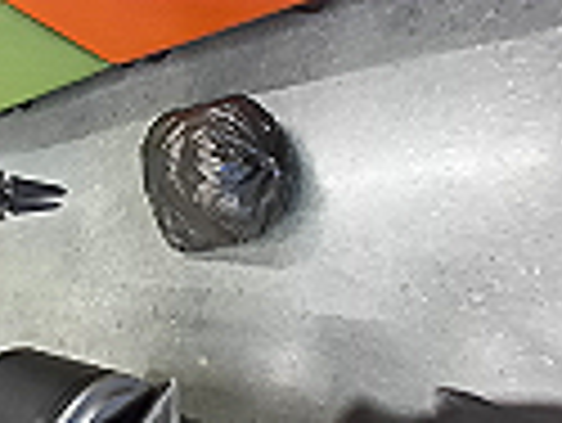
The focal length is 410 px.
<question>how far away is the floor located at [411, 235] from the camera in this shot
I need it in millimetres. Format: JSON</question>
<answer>{"value_mm": 714}</answer>
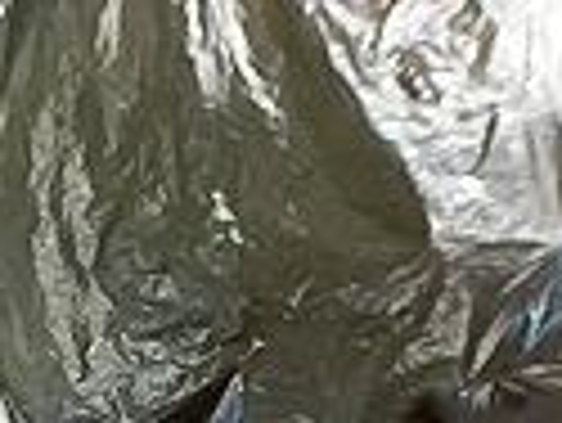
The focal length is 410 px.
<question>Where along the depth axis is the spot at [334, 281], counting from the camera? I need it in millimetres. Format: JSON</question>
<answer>{"value_mm": 122}</answer>
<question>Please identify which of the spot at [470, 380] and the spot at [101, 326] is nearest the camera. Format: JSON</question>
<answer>{"value": "spot at [470, 380]"}</answer>
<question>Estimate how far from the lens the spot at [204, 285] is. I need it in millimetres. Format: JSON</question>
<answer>{"value_mm": 136}</answer>
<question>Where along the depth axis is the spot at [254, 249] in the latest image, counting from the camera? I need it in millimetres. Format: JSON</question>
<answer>{"value_mm": 129}</answer>
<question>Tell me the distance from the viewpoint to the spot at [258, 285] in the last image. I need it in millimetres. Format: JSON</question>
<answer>{"value_mm": 131}</answer>
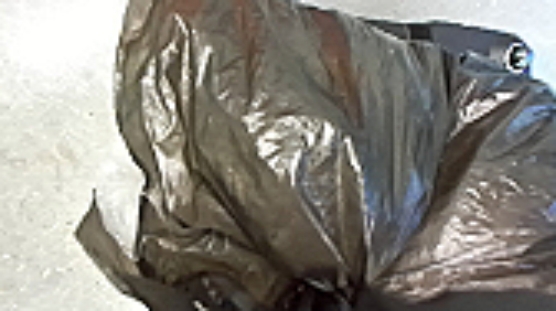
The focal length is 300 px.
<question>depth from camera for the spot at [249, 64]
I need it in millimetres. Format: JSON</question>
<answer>{"value_mm": 134}</answer>
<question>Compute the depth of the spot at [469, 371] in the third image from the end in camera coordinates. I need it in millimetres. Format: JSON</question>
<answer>{"value_mm": 641}</answer>
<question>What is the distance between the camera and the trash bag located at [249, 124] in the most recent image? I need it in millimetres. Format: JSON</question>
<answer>{"value_mm": 127}</answer>
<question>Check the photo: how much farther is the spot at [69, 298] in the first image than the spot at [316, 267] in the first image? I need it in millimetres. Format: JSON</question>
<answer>{"value_mm": 292}</answer>
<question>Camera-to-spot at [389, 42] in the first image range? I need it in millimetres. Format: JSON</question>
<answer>{"value_mm": 794}</answer>
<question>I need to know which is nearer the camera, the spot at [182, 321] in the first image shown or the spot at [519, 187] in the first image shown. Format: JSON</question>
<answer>{"value": "spot at [519, 187] in the first image shown"}</answer>
